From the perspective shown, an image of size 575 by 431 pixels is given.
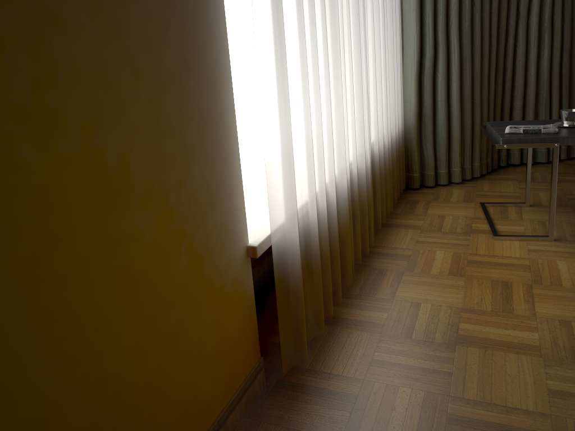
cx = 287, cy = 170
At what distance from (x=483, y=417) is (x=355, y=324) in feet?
1.90

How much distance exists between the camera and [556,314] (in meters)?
1.82

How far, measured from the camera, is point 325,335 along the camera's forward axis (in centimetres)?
180

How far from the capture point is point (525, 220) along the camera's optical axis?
2.74m

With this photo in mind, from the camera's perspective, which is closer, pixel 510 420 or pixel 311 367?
pixel 510 420

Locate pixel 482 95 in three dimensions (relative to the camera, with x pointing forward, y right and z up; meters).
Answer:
(3.48, 1.36, 0.53)

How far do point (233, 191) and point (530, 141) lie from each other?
167 centimetres

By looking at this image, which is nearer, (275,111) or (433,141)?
(275,111)

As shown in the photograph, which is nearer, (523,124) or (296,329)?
(296,329)

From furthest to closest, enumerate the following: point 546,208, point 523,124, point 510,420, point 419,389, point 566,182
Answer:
point 566,182, point 546,208, point 523,124, point 419,389, point 510,420

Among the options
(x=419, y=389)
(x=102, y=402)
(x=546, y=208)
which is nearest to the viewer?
(x=102, y=402)

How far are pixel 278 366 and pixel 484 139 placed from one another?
2537 millimetres

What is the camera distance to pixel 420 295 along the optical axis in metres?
2.03

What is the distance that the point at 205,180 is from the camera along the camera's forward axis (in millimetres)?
1227

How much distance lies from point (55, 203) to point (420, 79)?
2864mm

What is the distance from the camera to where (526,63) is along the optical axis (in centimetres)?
365

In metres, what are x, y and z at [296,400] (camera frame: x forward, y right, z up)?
(1.48, 0.03, -0.69)

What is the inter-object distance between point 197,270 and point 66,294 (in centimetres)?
40

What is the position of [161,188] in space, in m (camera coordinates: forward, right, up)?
(1.06, -0.27, -0.04)

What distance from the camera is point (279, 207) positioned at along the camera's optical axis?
145 cm

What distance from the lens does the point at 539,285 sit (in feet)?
6.68

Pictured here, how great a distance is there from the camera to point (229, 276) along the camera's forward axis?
1352mm

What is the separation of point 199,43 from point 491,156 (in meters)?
3.00
